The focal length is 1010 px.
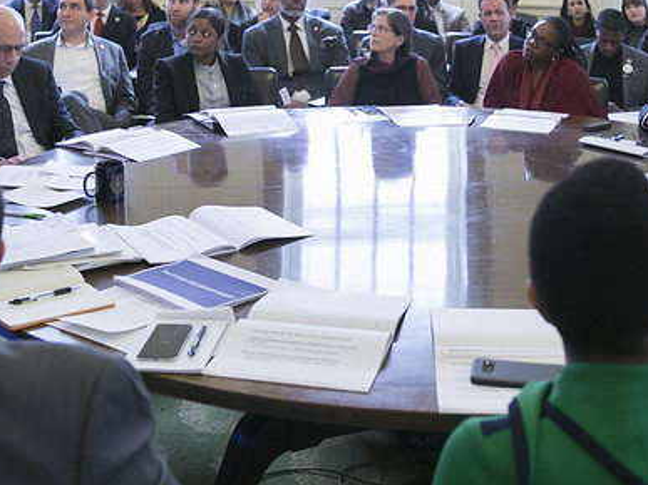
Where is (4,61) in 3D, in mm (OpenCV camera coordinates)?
(-1268, -721, 4034)

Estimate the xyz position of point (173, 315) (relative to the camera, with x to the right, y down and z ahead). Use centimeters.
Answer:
(-27, 13, 184)

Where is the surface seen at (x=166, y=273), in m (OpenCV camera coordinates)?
(-0.32, 0.06, 2.08)

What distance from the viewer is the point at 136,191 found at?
9.57 ft

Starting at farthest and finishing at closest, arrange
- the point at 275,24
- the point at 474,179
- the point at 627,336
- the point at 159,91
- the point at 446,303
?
1. the point at 275,24
2. the point at 159,91
3. the point at 474,179
4. the point at 446,303
5. the point at 627,336

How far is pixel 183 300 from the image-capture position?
1920 mm

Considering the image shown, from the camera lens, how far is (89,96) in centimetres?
566

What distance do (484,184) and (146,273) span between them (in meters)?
1.29

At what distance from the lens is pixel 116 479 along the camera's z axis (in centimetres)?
103

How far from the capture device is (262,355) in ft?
5.49

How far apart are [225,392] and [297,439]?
2.17 feet

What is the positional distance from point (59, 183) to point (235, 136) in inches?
45.4

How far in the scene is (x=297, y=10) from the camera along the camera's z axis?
7.03 m

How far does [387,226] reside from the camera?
2.53 m

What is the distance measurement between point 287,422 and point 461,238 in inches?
24.4

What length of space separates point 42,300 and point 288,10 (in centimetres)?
536

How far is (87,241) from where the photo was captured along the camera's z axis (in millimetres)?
2215

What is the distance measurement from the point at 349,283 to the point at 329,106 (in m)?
3.21

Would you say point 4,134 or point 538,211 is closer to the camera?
point 538,211

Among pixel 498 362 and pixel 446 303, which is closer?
pixel 498 362

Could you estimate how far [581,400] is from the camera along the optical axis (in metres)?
0.98

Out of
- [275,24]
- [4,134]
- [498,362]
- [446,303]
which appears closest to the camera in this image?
[498,362]
